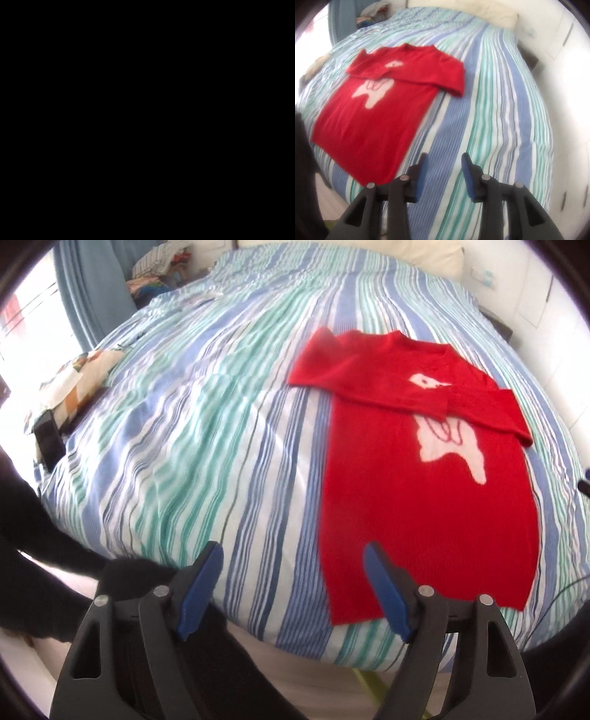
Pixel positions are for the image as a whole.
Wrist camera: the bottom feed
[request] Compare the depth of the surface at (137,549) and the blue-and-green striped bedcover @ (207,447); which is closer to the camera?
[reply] The surface at (137,549) is in front.
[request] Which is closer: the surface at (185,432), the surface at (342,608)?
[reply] The surface at (342,608) is closer.
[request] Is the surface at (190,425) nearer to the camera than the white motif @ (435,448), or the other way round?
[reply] The white motif @ (435,448) is closest.
